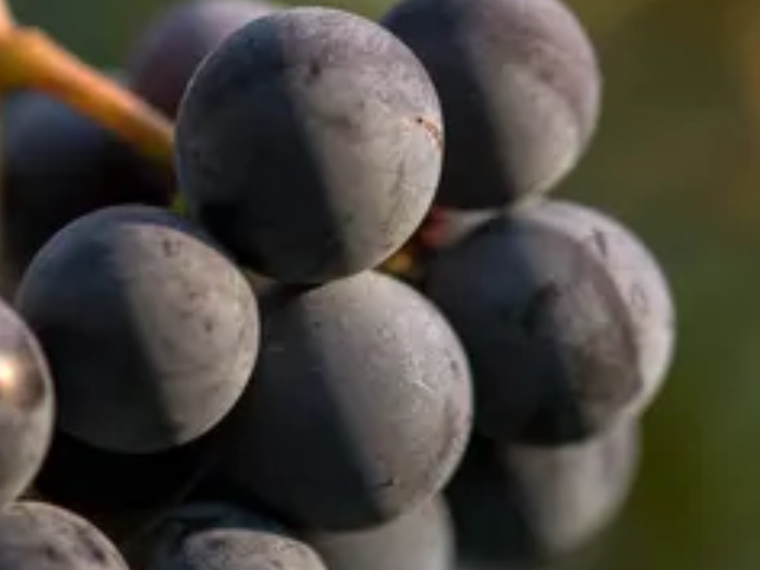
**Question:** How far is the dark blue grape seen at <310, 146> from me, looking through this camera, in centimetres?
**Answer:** 22.0 cm

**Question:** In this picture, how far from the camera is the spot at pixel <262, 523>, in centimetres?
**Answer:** 23.0 cm

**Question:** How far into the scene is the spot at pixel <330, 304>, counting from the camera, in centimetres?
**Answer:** 22.8 cm

